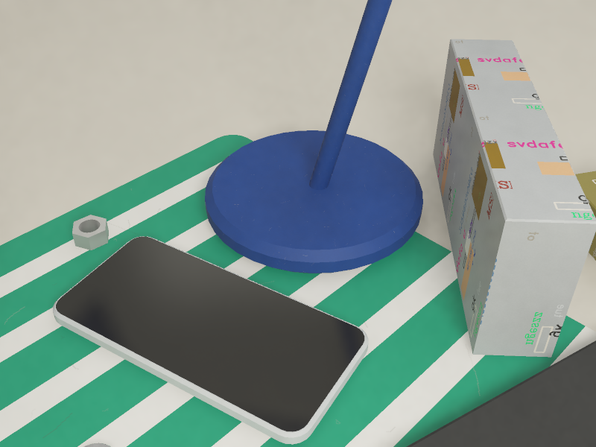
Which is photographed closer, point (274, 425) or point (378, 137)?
point (274, 425)

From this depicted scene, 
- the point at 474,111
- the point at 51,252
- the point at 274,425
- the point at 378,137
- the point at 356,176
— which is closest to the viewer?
the point at 274,425

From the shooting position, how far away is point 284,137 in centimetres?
48.2

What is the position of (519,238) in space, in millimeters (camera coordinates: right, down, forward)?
(97, 7, 305)

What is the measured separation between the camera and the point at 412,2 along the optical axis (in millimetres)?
722

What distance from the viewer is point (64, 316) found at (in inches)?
14.32

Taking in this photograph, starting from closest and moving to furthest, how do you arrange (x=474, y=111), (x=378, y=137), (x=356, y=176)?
1. (x=474, y=111)
2. (x=356, y=176)
3. (x=378, y=137)

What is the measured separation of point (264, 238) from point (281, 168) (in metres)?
0.070

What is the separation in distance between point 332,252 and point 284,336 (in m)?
0.061

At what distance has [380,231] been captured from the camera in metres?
0.403

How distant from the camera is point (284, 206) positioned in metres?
0.421

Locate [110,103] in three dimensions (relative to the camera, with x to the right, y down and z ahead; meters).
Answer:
(-0.149, -0.095, 0.555)

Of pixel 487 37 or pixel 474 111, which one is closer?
pixel 474 111

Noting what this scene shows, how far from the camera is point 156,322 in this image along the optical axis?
36.0 centimetres

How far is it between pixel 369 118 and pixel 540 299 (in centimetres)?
24.9

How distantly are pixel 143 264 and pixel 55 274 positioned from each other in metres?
0.052

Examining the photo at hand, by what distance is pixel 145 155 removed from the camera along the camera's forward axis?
49.7 cm

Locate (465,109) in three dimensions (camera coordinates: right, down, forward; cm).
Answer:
(9.4, -6.4, 39.0)

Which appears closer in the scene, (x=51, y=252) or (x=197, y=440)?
(x=197, y=440)

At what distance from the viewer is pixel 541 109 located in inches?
14.67

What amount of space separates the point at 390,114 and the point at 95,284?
0.890 feet

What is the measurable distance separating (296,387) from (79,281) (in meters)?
0.140

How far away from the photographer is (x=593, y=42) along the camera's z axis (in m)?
0.647
